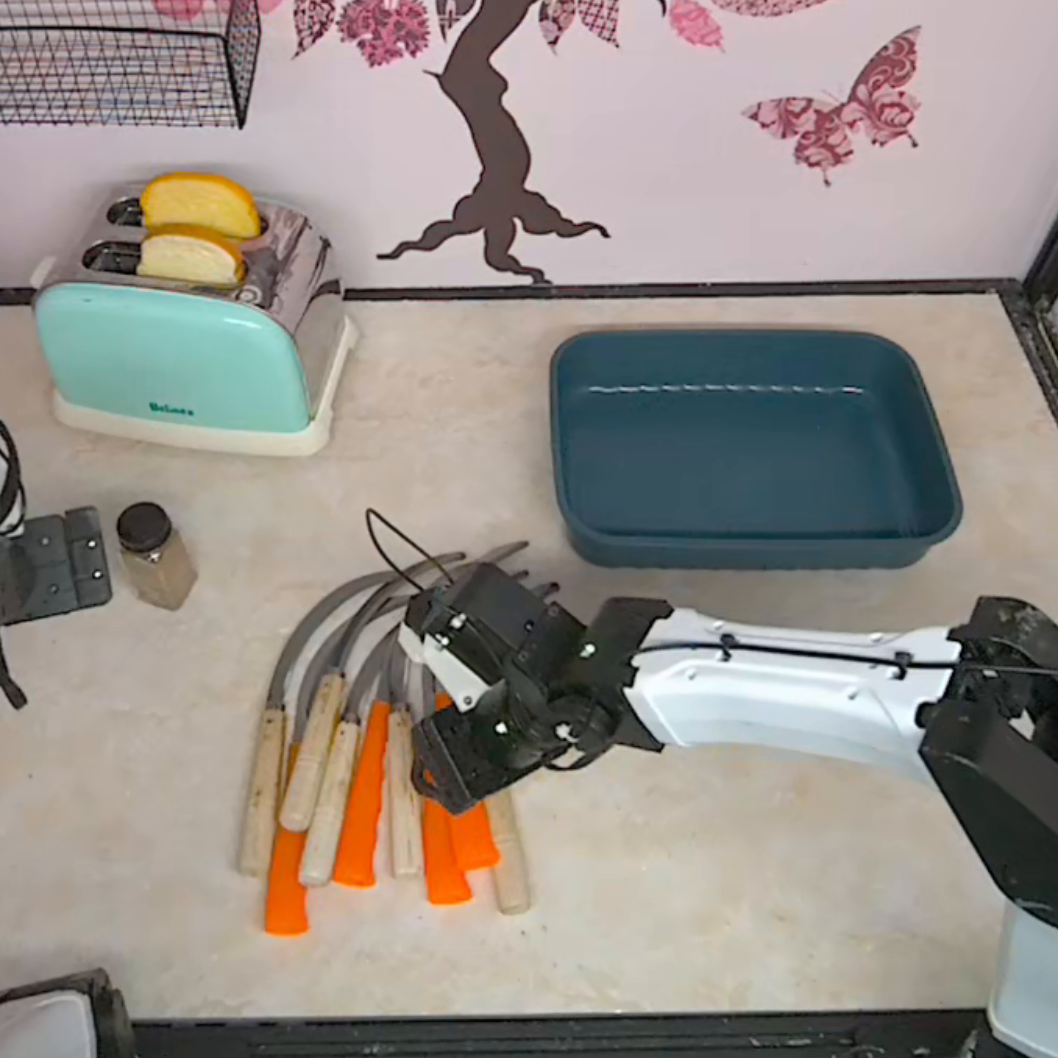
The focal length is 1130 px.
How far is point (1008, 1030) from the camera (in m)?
0.638
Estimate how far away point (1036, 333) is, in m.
1.253
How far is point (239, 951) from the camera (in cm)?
82.3
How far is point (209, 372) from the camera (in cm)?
101.9
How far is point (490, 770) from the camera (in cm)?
77.8
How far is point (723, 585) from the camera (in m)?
1.004
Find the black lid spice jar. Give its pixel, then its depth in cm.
(164, 576), 95.7 cm
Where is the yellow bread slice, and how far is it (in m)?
(203, 202), 1.027 m
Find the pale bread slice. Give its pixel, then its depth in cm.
(170, 255), 99.6 cm
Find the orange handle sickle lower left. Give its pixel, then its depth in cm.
(287, 885), 83.1 cm
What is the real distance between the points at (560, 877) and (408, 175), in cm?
69.5
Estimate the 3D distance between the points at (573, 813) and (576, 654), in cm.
28.4
